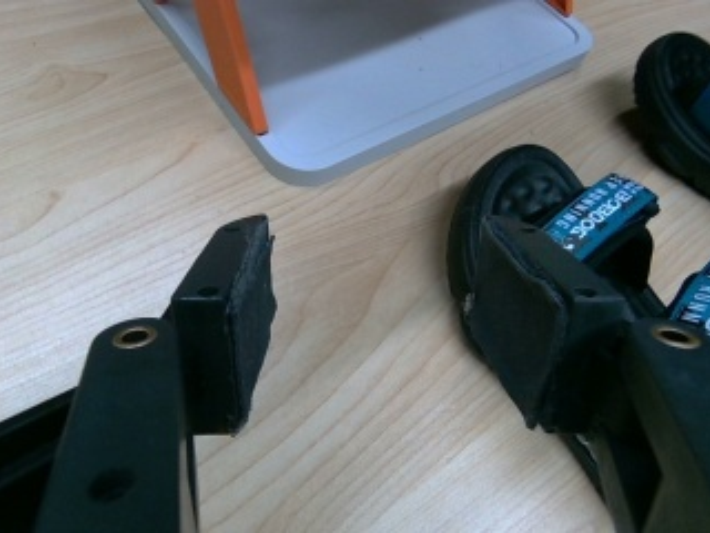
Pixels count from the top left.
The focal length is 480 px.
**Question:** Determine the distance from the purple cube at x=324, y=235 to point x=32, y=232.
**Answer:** No purple cube in this image

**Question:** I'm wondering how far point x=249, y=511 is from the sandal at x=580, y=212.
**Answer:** Roughly 15.8 centimetres

